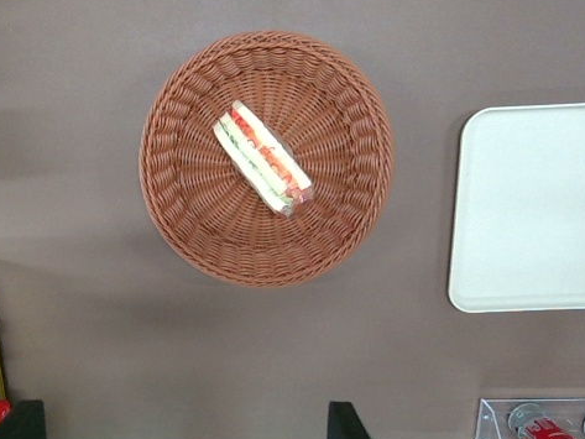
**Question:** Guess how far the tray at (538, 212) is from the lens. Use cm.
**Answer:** About 61.0 cm.

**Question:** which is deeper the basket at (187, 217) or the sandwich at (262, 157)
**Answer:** The basket is further.

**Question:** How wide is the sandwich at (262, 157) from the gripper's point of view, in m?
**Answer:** It measures about 0.052 m.

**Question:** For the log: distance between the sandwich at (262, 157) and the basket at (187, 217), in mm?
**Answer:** 145 mm or so.

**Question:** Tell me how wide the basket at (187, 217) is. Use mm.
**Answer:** Roughly 290 mm.

